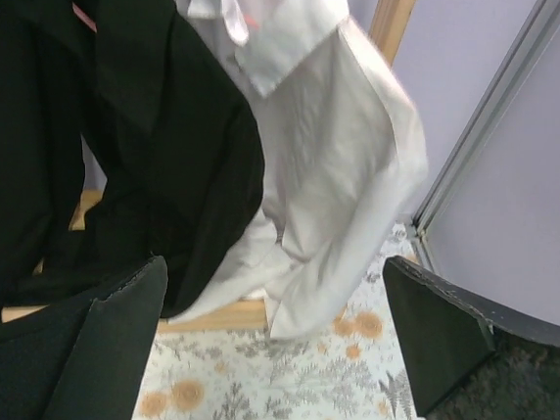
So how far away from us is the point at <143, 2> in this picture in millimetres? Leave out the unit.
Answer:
253
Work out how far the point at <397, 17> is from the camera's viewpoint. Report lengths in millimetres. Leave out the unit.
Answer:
354
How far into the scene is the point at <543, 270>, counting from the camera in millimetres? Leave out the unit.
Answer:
494
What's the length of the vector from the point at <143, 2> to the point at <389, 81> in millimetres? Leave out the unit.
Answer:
187
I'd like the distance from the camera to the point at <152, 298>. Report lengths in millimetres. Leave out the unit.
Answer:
132
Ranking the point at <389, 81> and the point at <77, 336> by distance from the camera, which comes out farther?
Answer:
point at <389, 81>
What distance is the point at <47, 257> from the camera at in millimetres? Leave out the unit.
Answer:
539
